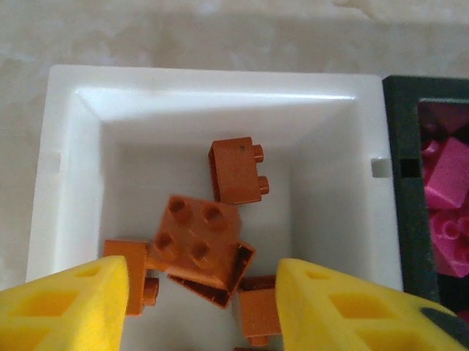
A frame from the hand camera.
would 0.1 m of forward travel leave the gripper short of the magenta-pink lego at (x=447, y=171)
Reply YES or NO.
NO.
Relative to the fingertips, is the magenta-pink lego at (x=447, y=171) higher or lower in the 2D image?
Higher.
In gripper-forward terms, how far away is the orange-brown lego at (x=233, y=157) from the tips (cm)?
7.1 cm.
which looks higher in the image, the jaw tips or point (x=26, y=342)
The jaw tips.
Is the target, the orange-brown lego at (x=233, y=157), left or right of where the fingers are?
Right.
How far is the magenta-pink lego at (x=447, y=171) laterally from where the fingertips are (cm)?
Right: 12.2 cm.
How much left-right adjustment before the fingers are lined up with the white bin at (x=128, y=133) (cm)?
Left: 3.6 cm.
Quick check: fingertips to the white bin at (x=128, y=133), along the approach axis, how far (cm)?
7.7 cm.
